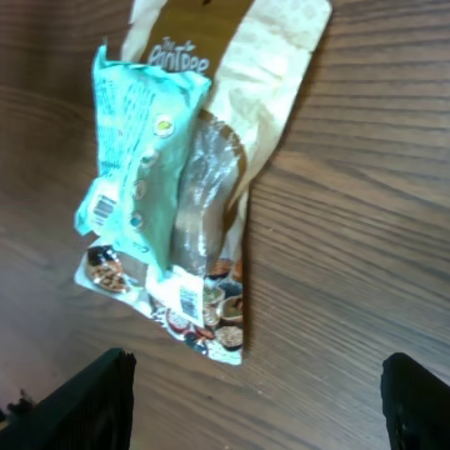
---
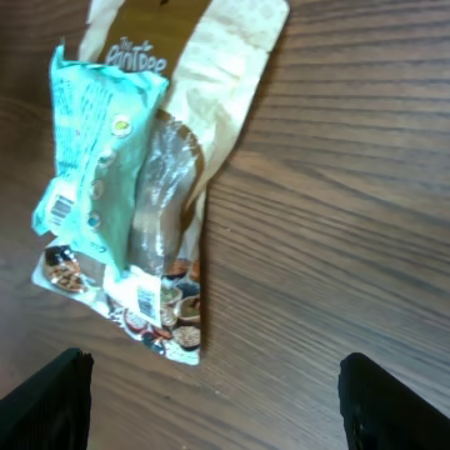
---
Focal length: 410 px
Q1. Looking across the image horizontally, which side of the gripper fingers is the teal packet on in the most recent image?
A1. left

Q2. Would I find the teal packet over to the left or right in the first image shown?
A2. left

